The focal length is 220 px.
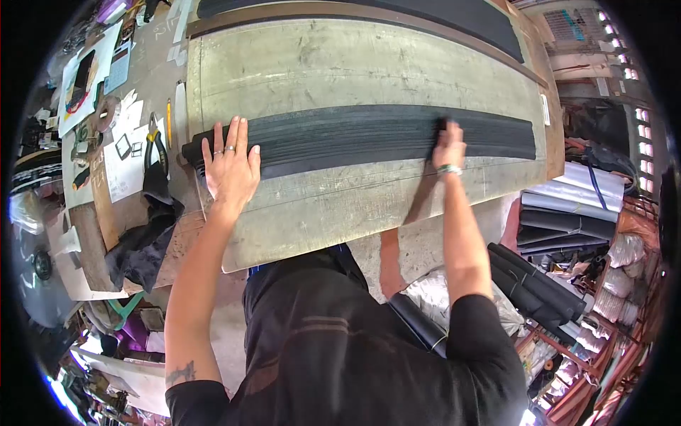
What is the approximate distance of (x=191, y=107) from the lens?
322 millimetres

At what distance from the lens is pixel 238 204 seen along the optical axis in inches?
14.10

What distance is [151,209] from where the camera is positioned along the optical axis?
0.326m

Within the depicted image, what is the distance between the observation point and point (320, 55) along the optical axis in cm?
38.0

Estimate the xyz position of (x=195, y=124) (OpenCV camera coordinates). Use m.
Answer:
(-0.300, -0.197, 0.335)

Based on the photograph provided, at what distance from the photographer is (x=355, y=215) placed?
49.9 centimetres

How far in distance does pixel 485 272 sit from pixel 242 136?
1.658 ft

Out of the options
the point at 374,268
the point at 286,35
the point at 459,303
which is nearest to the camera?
the point at 459,303

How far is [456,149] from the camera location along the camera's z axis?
0.481 metres

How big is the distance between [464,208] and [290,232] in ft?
1.221

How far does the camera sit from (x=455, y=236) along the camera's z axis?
384 millimetres

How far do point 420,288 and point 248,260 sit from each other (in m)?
1.522

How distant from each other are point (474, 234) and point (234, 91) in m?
0.556

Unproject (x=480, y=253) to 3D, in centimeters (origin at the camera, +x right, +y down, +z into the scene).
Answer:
(25.1, 6.0, 33.8)

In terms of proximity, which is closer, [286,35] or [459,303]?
[459,303]

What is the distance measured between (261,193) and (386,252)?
1.295 metres

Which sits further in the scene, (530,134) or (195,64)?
(530,134)

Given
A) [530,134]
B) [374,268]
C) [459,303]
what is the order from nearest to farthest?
1. [459,303]
2. [530,134]
3. [374,268]

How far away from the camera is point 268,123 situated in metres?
0.384

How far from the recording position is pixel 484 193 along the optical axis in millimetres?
624

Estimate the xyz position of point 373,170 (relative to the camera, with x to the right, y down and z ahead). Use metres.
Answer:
(0.069, -0.114, 0.484)

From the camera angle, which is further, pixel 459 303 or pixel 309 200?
pixel 309 200

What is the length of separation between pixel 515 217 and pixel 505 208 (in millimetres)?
386
